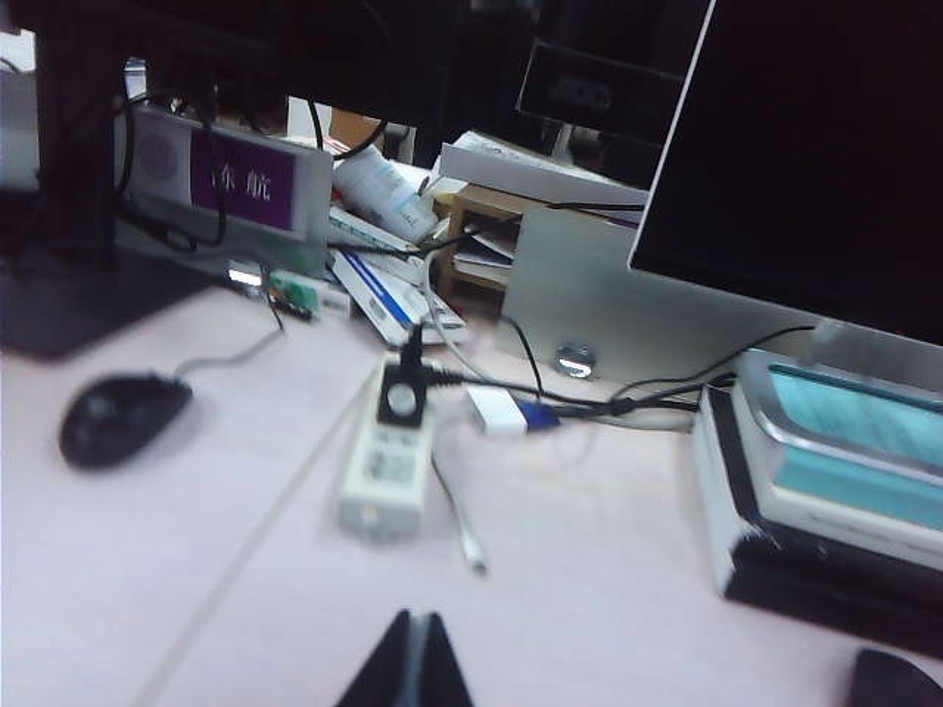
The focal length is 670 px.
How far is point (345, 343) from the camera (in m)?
0.673
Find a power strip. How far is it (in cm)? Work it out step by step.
Position in the image: (385, 485)
Edge pixels: (376, 541), (399, 382)
Size in the image = √((399 − 376)² + (541 − 382)²) = 161 px
Actual size ≈ 11.3 cm
Depth = focal length × actual size ÷ size in the image = 670 × 11.3 ÷ 161 = 47.0 cm
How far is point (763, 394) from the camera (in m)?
0.517
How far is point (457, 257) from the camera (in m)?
0.761
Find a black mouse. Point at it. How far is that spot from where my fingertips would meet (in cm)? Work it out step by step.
Where the fingertips would meet: pixel (418, 623), depth ≈ 9.5 cm
Black mouse: pixel (120, 413), depth ≈ 46.3 cm
Ahead = object depth − fingertip depth = 46.3 − 9.5 = 36.8 cm
Right of the fingertips ≈ -24.1 cm
Down from the fingertips ≈ 0.2 cm
Total distance = √(ahead² + right² + down²) = √(36.8² + (-24.1)² + 0.2²) = 44.0 cm
